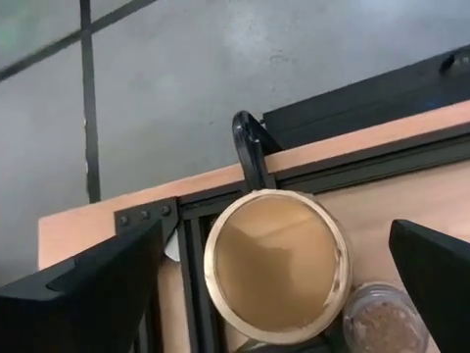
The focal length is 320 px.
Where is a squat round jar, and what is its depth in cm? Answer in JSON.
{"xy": [386, 317], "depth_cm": 15.5}
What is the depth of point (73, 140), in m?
1.601
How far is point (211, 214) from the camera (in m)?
0.241
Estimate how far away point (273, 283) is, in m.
0.130
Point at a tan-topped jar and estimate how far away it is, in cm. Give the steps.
Pixel: (277, 265)
Opposite edges: (204, 266), (350, 266)
Size in pixels = 350 - 204 = 146 px
Physical size ~ 5.7 cm
Distance from the camera = focal length * physical size / size in pixels = 320 * 5.7 / 146 = 12.5 cm
